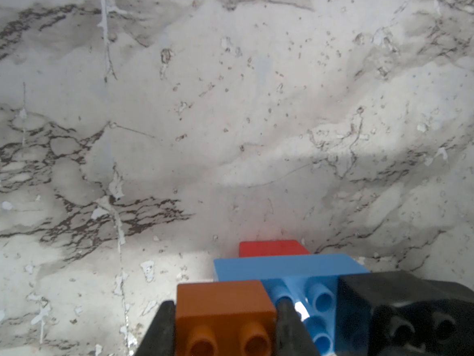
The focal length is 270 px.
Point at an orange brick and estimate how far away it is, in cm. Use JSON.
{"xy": [226, 312], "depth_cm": 7.9}
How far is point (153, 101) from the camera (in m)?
0.14
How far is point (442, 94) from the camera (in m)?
0.16
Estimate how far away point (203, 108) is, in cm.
14.0
